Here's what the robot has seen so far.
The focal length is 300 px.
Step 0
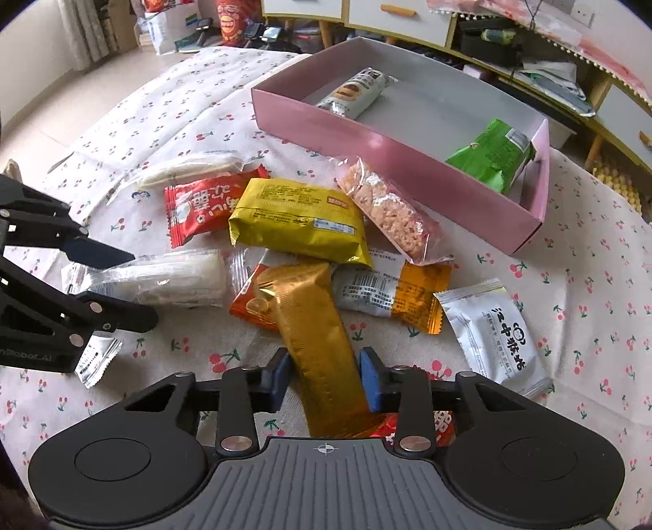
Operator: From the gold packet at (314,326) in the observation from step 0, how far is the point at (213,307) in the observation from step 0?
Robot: 7.2 cm
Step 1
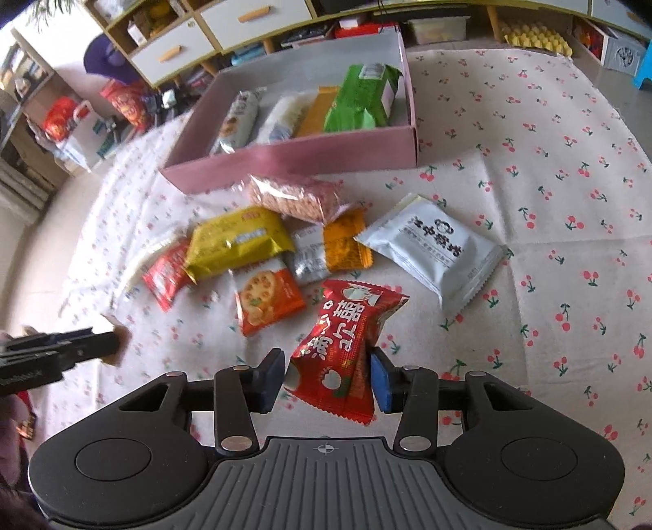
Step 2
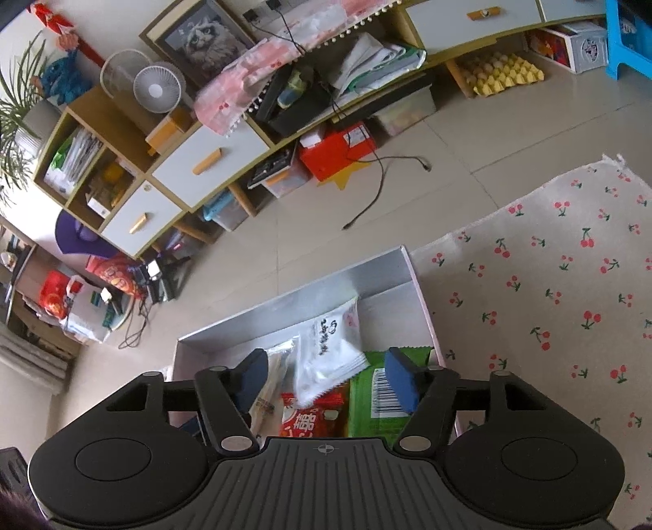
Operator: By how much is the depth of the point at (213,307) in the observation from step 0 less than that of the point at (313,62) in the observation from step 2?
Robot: 54.0 cm
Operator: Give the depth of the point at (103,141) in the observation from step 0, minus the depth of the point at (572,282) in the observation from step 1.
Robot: 10.8 cm
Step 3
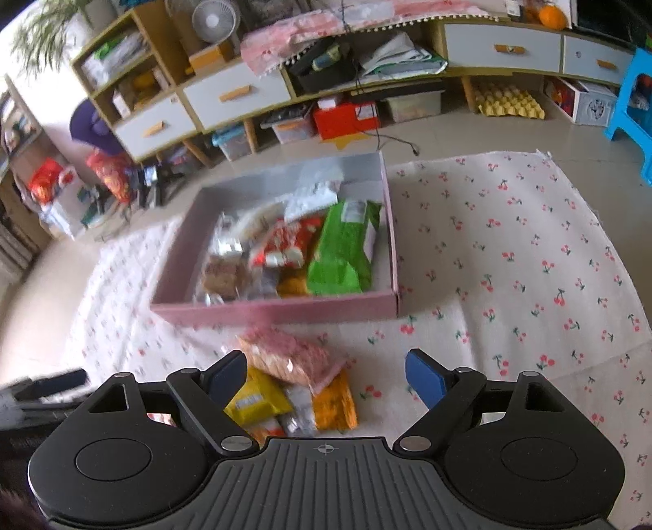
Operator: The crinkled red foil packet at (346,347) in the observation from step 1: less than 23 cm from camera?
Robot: yes
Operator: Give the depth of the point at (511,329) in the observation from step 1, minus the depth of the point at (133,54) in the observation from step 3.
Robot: -49.4 cm
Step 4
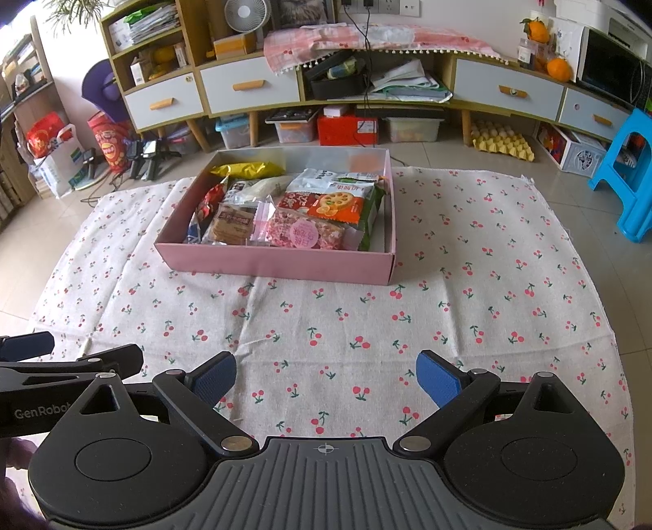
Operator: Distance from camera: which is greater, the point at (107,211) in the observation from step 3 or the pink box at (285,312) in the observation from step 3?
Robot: the point at (107,211) in the observation from step 3
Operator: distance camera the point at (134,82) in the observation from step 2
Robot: 65.2 cm
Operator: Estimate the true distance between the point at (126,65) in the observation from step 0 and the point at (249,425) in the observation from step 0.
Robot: 217.5 cm
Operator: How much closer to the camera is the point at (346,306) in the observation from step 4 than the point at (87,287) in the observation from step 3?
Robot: 14.2 cm
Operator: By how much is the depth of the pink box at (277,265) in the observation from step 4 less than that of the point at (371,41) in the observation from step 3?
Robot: 50.5 cm
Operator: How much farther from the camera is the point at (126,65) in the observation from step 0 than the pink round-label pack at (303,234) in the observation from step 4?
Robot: 94.6 cm
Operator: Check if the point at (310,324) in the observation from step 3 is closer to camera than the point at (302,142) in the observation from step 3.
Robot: yes
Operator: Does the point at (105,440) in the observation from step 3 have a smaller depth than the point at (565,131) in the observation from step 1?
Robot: yes
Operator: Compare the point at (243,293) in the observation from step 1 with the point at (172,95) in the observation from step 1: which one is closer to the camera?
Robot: the point at (243,293) in the observation from step 1
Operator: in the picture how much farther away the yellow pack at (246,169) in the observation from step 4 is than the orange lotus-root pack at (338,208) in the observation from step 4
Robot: 8.6 cm
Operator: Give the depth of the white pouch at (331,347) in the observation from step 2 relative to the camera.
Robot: 20.0 cm
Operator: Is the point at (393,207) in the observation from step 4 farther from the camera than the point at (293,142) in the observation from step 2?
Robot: no
